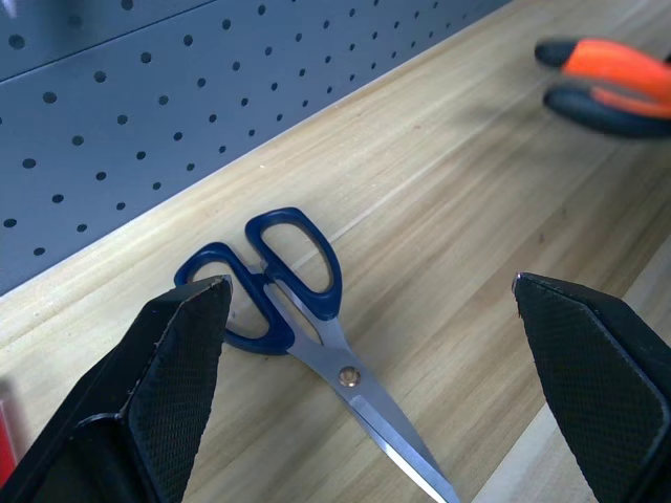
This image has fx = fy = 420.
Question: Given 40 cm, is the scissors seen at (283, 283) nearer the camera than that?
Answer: Yes.

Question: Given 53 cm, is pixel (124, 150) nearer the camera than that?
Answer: Yes.

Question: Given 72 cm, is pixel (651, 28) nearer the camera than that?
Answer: Yes.

